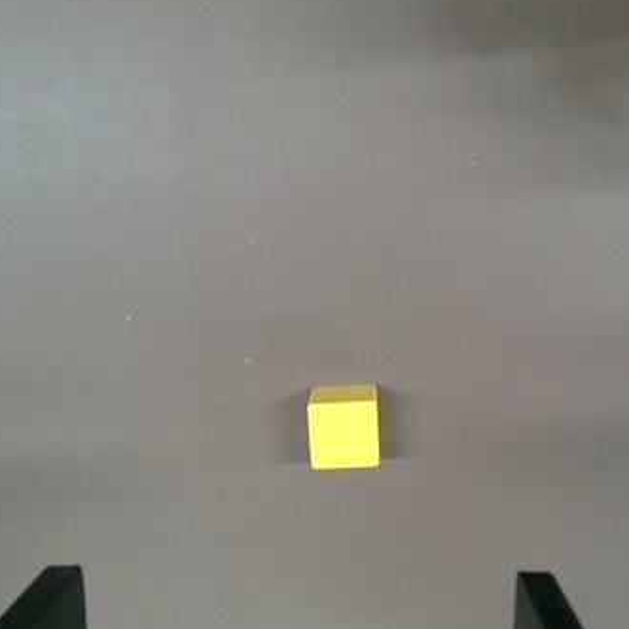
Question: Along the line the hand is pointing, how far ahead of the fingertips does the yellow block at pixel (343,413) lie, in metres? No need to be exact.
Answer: Roughly 0.34 metres.

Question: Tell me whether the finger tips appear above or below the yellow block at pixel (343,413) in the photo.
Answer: Below.

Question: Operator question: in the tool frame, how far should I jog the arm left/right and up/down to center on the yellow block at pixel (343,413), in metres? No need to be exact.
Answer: 0.01 metres right / 0.04 metres down.

